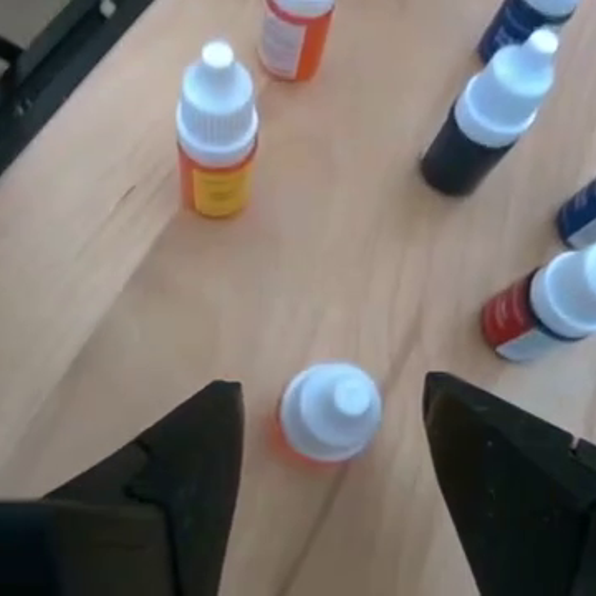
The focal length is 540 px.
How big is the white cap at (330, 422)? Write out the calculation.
Actual size ≈ 1.8 cm
Edges: (330, 363), (330, 461)
Apparent size = 461 - 363 = 98 px
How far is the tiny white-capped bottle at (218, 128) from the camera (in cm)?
11.5
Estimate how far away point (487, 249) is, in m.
0.148
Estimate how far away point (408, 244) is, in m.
0.145
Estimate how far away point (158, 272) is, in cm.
13.5
